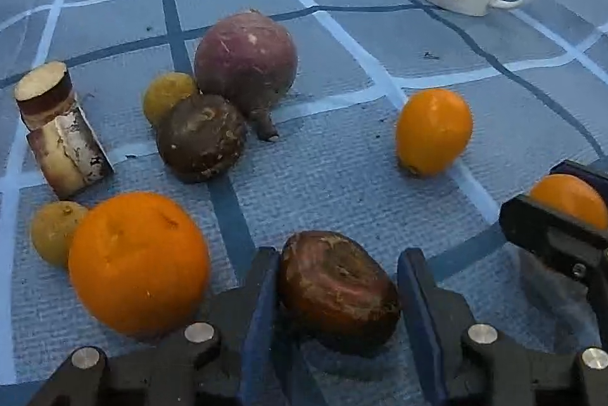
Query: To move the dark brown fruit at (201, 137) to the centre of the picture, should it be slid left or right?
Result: right
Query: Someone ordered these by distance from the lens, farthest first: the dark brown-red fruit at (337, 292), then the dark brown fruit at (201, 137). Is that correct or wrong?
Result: wrong
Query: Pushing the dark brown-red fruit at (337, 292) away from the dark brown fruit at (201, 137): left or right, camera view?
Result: right
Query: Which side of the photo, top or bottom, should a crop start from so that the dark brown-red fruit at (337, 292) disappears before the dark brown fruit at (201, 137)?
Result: bottom
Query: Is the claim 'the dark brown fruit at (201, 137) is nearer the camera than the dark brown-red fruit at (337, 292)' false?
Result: yes
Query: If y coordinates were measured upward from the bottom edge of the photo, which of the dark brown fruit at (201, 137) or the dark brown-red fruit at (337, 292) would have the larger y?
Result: the dark brown fruit
